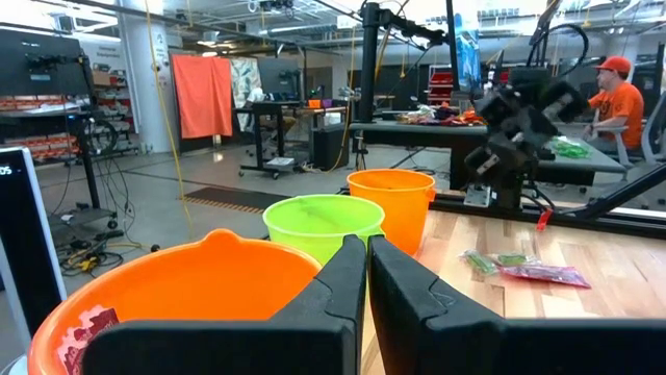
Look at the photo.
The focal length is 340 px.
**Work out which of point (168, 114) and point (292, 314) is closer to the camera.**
point (292, 314)

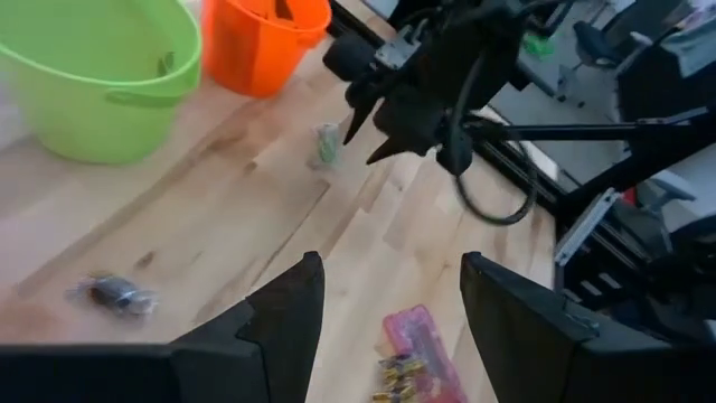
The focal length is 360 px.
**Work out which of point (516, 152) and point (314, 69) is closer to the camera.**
point (314, 69)

